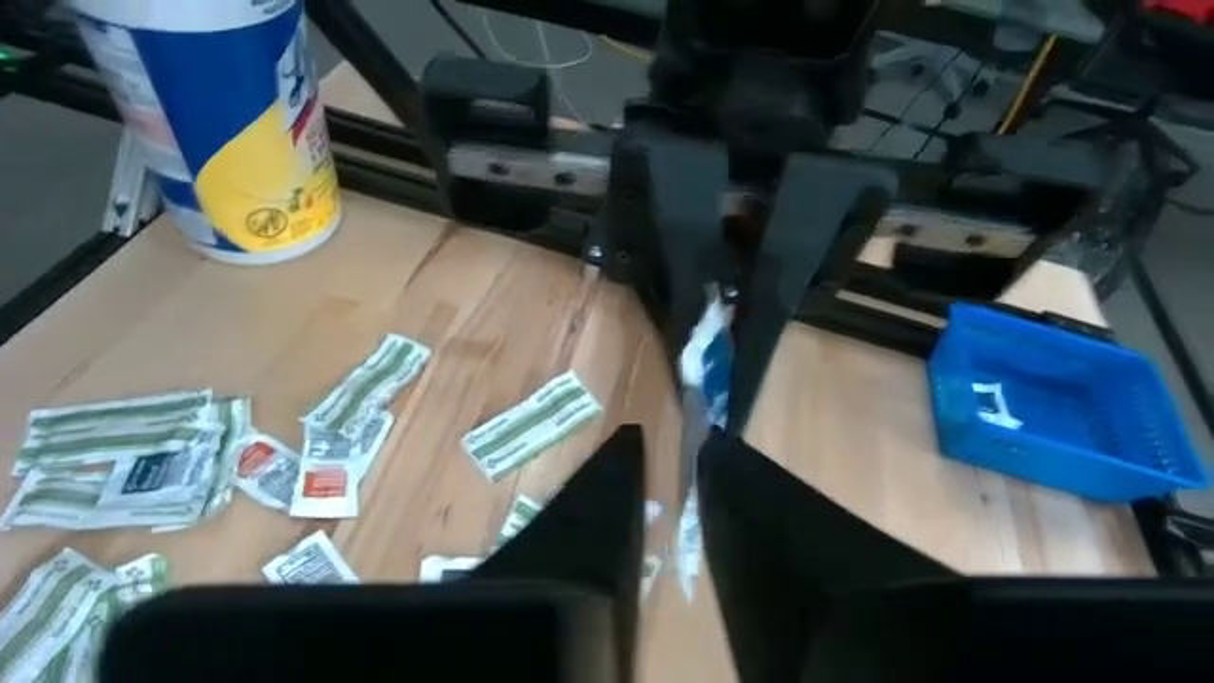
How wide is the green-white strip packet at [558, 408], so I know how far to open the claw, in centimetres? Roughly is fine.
3 centimetres
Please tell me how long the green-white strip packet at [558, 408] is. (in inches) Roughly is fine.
3 inches
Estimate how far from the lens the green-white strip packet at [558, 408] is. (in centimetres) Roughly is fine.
39 centimetres
